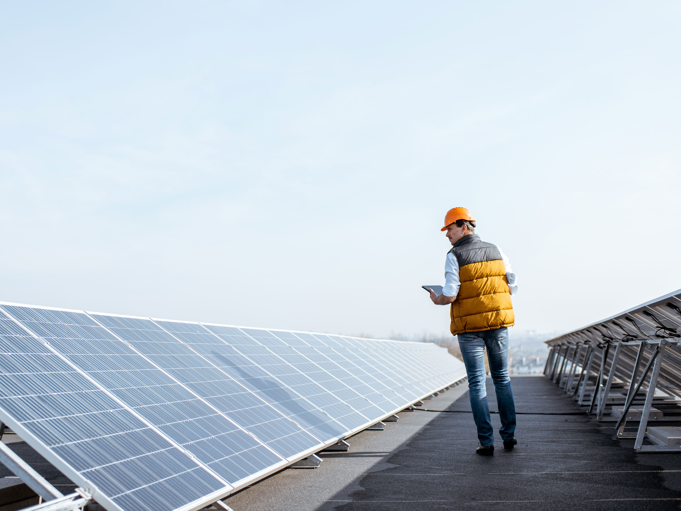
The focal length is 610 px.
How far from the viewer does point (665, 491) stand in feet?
16.4

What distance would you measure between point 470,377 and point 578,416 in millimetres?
5544

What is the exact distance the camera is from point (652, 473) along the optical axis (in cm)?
577

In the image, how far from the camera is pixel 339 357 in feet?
43.1

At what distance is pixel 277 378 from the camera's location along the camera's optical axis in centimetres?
843

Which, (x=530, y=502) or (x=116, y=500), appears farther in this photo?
(x=530, y=502)

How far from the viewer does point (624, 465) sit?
6237mm

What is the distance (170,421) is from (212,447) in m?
0.42

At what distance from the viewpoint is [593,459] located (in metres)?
6.66

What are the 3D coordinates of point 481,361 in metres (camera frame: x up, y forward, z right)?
(-1.28, 7.43, 1.70)

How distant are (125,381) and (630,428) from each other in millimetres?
7831

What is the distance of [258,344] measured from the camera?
10.1 metres

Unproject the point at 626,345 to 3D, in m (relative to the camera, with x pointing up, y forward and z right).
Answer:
(-1.69, 11.65, 5.37)

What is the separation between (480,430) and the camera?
7.01 m

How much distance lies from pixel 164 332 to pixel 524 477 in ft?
15.3

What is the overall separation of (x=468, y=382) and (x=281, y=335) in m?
5.52

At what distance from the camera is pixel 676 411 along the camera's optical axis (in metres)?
12.5

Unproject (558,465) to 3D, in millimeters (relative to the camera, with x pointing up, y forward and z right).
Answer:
(-2139, 6295, 2220)

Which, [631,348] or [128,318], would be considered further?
[631,348]

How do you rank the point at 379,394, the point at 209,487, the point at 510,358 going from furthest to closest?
the point at 510,358
the point at 379,394
the point at 209,487

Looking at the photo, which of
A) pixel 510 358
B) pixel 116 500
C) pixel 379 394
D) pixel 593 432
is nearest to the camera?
pixel 116 500

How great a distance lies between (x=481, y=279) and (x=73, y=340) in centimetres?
449
